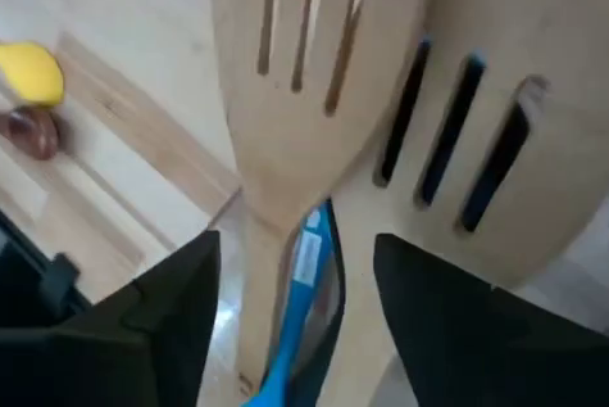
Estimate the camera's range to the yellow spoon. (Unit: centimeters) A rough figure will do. 31 cm.
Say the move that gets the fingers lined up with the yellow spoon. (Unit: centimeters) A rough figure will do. 18 cm left, 3 cm up.
